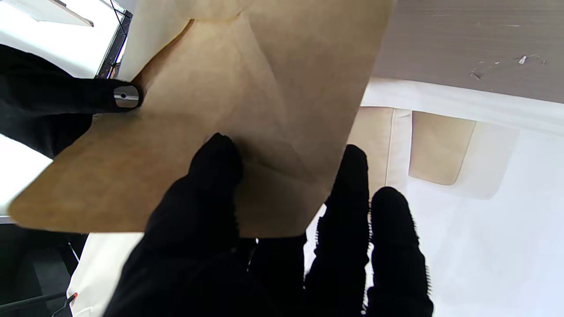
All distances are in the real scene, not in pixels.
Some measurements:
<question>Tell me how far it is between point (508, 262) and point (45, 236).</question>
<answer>About 340.9 centimeters</answer>
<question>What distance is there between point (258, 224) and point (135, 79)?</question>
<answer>About 14.2 centimeters</answer>
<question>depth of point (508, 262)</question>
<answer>About 30.6 centimeters</answer>
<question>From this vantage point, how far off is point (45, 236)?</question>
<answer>About 240.5 centimeters</answer>
